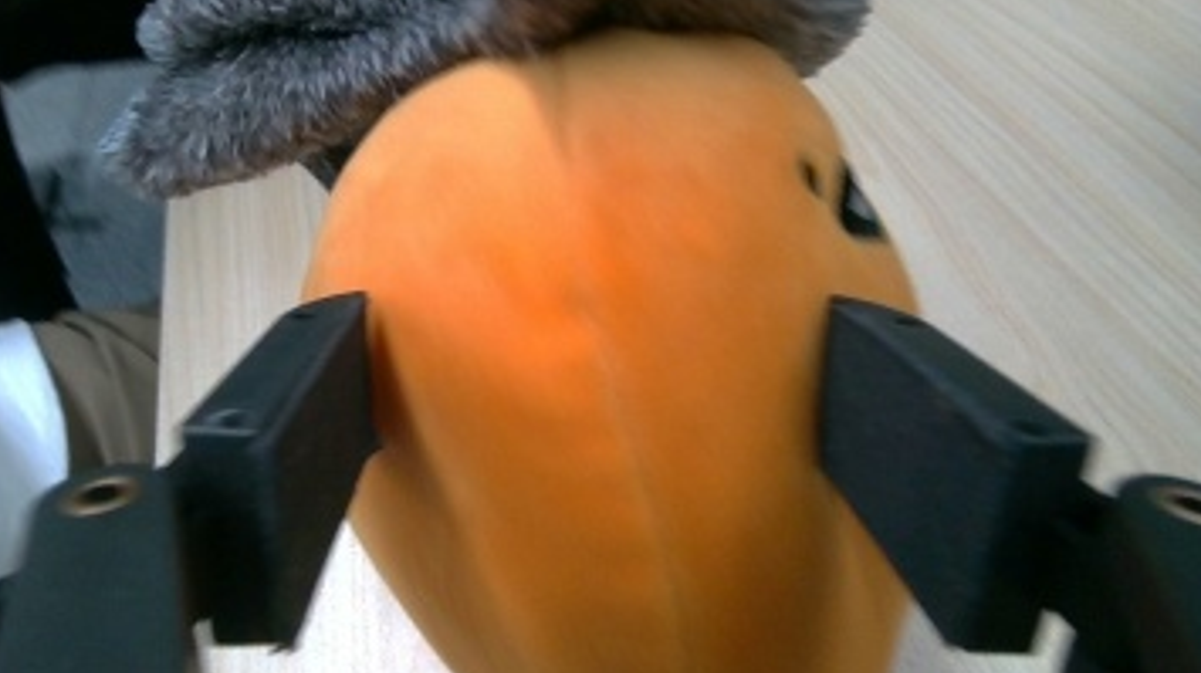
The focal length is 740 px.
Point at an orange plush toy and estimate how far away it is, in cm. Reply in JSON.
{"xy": [603, 231], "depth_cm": 8.3}
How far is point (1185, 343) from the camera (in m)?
0.213
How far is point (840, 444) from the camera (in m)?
0.086
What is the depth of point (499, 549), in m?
0.084
